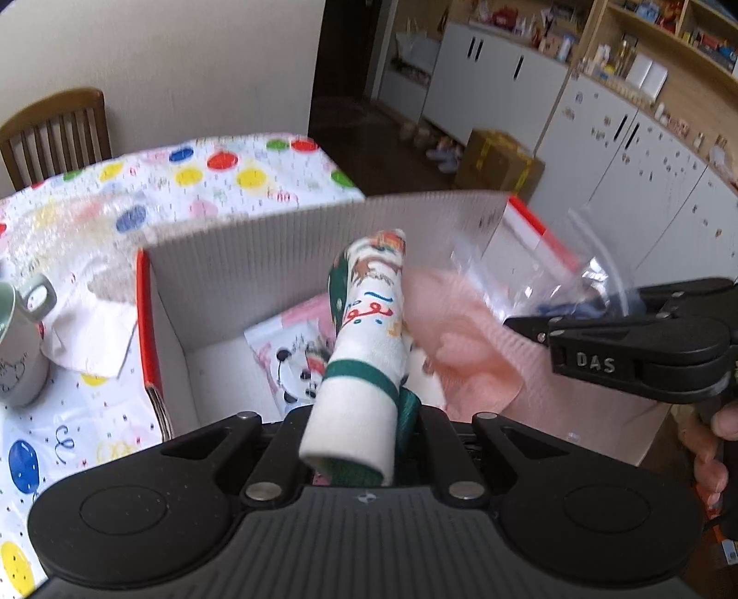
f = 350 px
Can you tell how far the spot at pixel (389, 129) is from the camera? Answer: 2.32 meters.
Estimate the distance from the camera to the spot at pixel (342, 144). Answer: 2.02 meters.
Which has the lower depth value, the spot at pixel (624, 334) or the spot at pixel (529, 36)? Answer: The spot at pixel (624, 334).
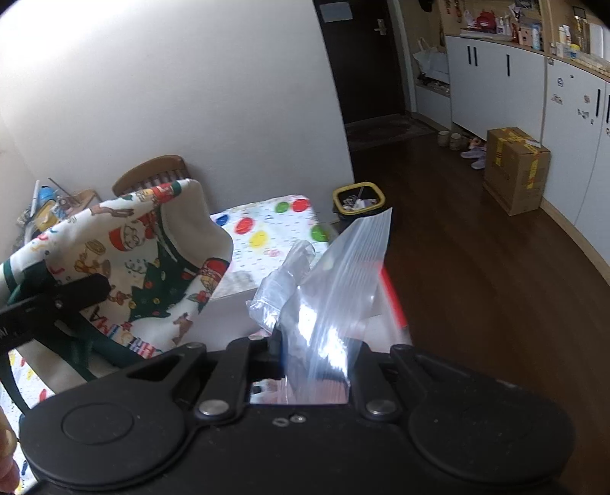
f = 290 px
Can you tell how far the spot at pixel (177, 55) is from the camera? Answer: 0.84 meters.
Estimate the distance from the camera to the spot at pixel (389, 39). Answer: 2.03 meters.
Which has the lower depth value, the spot at pixel (379, 443) or the spot at pixel (290, 154)? Answer: The spot at pixel (379, 443).
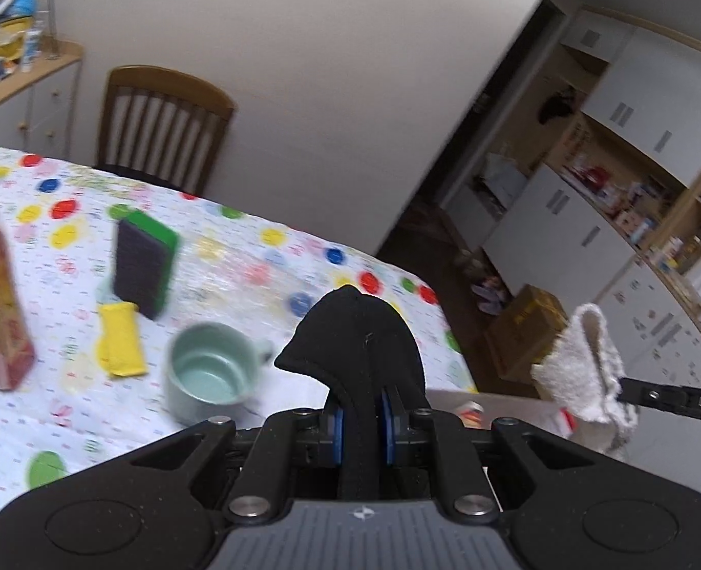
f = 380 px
Can you tell how far the spot at pixel (305, 24) is from the camera? Answer: 0.92 meters.
Estimate the distance from the camera to the spot at pixel (637, 118). Answer: 1.57 meters.
Which has the lower depth value, the spot at pixel (245, 282) or the spot at pixel (263, 492)? Answer: The spot at pixel (263, 492).
